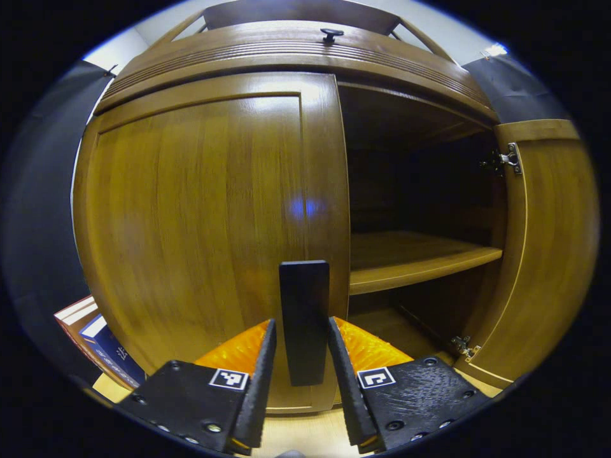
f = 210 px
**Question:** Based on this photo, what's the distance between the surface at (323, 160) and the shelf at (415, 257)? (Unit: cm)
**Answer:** 17.4 centimeters.

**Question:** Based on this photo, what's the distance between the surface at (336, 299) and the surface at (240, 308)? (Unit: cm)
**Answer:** 7.2 centimeters.

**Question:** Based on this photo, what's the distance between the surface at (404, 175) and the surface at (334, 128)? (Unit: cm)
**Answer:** 41.8 centimeters.

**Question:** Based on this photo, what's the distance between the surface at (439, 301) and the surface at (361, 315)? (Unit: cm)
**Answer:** 24.8 centimeters.

